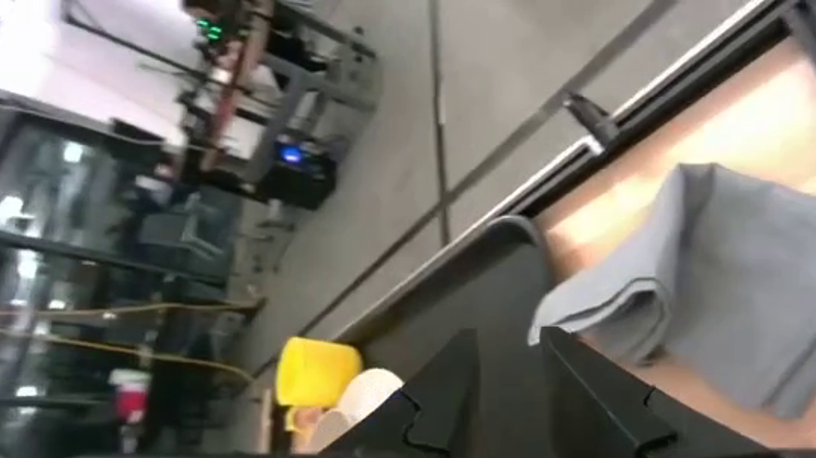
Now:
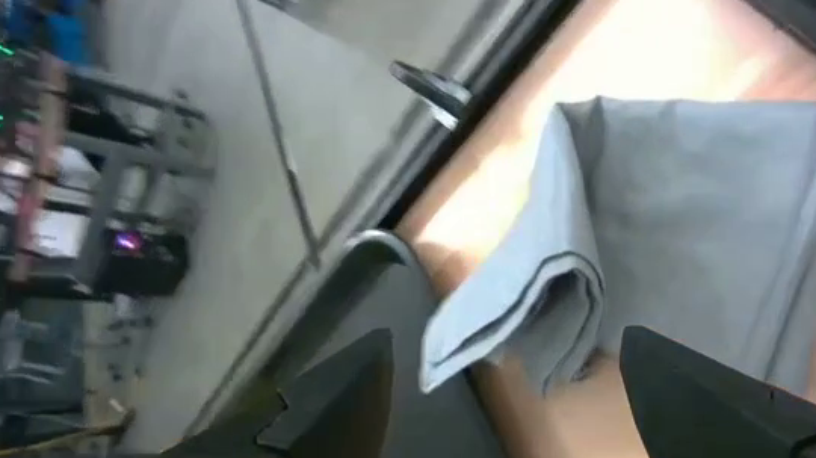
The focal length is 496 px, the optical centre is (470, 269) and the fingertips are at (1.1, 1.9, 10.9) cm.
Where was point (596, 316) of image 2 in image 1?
[663, 325]
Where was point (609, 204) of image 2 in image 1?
[701, 246]
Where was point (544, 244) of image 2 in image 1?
[639, 266]
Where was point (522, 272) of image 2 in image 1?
[619, 280]
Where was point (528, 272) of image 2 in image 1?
[623, 282]
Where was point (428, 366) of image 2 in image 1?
[537, 327]
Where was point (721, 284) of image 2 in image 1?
[763, 324]
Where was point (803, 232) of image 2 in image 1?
out of view
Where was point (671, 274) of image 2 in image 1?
[731, 307]
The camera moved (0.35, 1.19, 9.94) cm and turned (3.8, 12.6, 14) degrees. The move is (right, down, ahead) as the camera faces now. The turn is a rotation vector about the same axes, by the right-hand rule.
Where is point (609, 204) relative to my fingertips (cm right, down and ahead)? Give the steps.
In image 1: (701, 246)
Lens distortion: small
Without the rotation = (701, 246) rotated by (-3.8, -12.6, -14) degrees = (572, 241)
Parallax in x = 572 - 609 = -37 px
Pixels from centre = 572 - 470 = 102 px
Depth = (focal length * move right - pixels from centre * move ahead) / parallax = (496 * 0.35 - 102 * 9.94) / (-37) = (173.6 - 1013.88) / (-37) = -840.28 / (-37) = 22.7 cm
Right of the camera = (x - centre x) * depth / focal length = (609 - 470) * 22.7 / 496 = 6.4 cm
Down from the camera = (y - centre y) * depth / focal length = (204 - 269) * 22.7 / 496 = -3.0 cm
From the fingertips = (right, down, depth) - fingertips = (6.4, -3.0, 22.7) - (1.1, 1.9, 10.9) = (5.3, -4.9, 11.8) cm
Between the fingers? no
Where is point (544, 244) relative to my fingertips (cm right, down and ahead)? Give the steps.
In image 1: (639, 266)
Lens distortion: small
Without the rotation = (639, 266) rotated by (-3.8, -12.6, -14) degrees = (523, 272)
Parallax in y = 272 - 244 = 28 px
Pixels from centre = 272 - 269 = 3 px
Depth = (focal length * move down - pixels from centre * move ahead) / parallax = (496 * 1.19 - 3 * 9.94) / 28 = (590.24 - 29.82) / 28 = 560.42 / 28 = 20.0 cm
Right of the camera = (x - centre x) * depth / focal length = (544 - 470) * 20.0 / 496 = 3.0 cm
Down from the camera = (y - centre y) * depth / focal length = (244 - 269) * 20.0 / 496 = -1.0 cm
From the fingertips = (right, down, depth) - fingertips = (3.0, -1.0, 20.0) - (1.1, 1.9, 10.9) = (1.9, -2.9, 9.1) cm
Between the fingers? no
